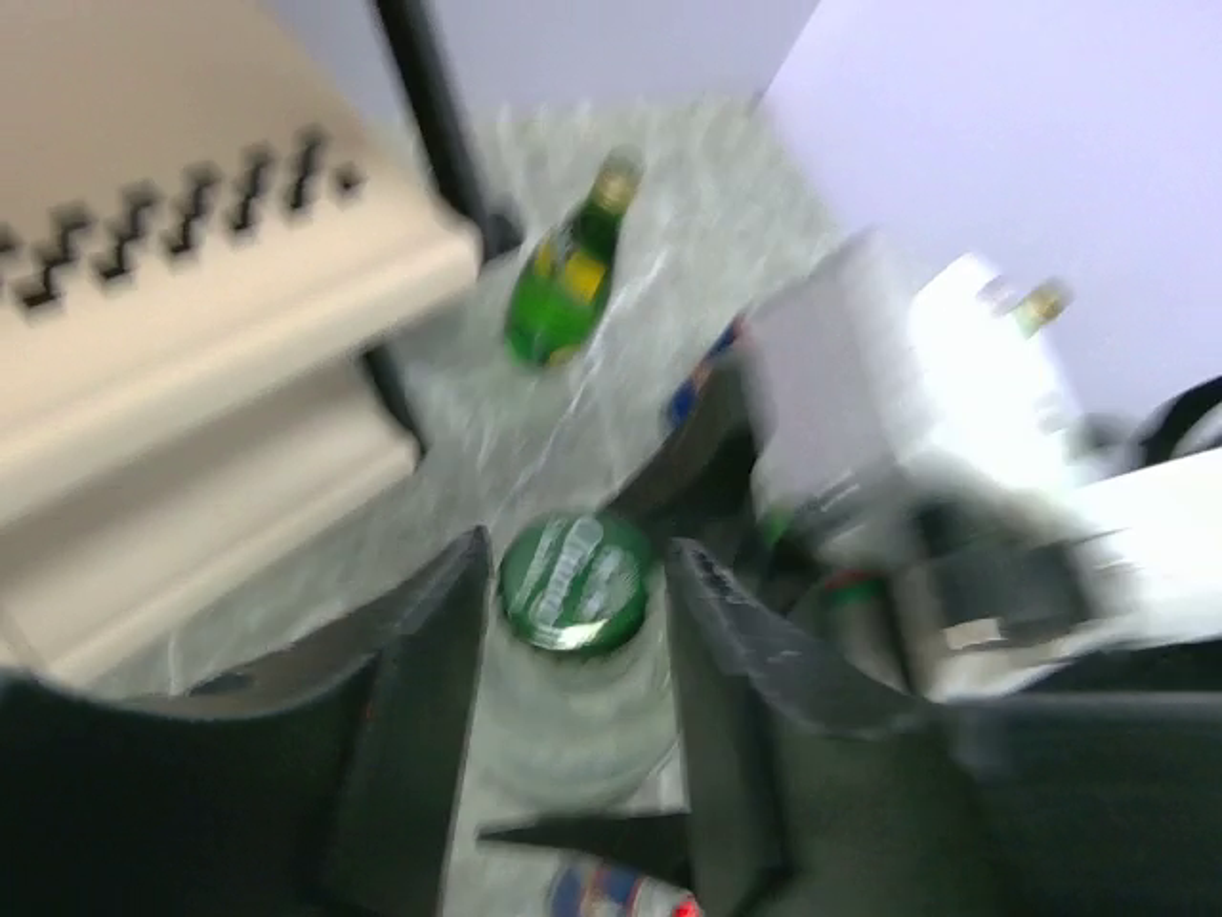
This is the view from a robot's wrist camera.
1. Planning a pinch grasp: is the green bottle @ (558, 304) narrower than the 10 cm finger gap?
Yes.
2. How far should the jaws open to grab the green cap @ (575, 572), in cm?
I'd say 2.5 cm.
